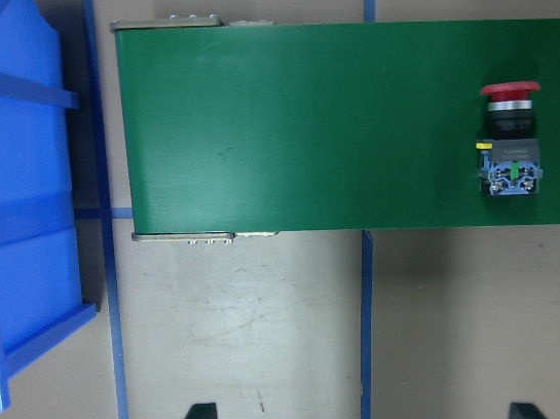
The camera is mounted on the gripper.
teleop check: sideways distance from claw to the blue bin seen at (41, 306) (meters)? left: 0.246
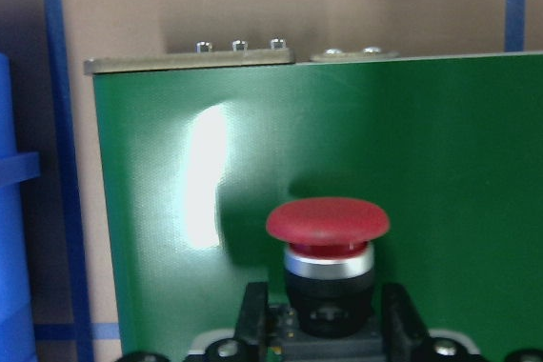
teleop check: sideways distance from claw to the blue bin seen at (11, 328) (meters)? left: 0.163
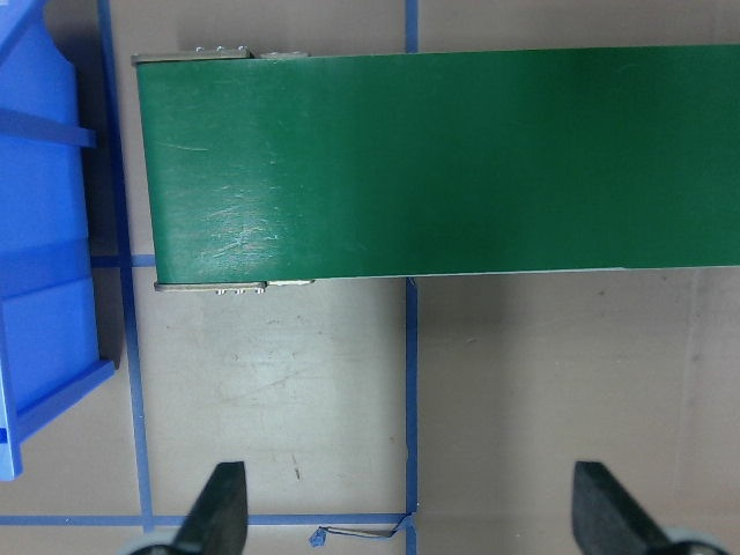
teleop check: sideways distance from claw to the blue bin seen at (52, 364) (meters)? left: 0.247
